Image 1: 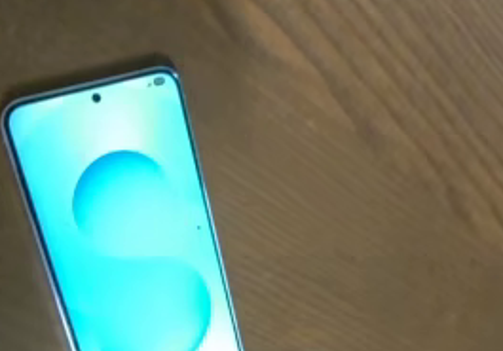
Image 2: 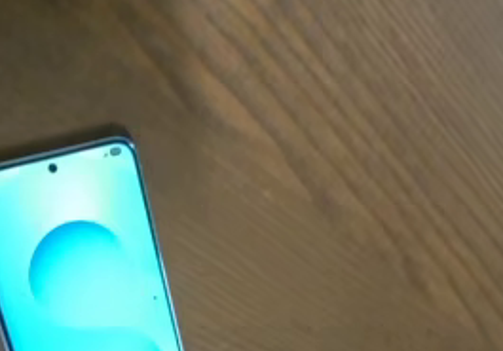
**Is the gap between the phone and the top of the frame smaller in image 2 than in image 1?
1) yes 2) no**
2

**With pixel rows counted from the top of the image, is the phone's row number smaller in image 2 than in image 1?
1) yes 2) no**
2

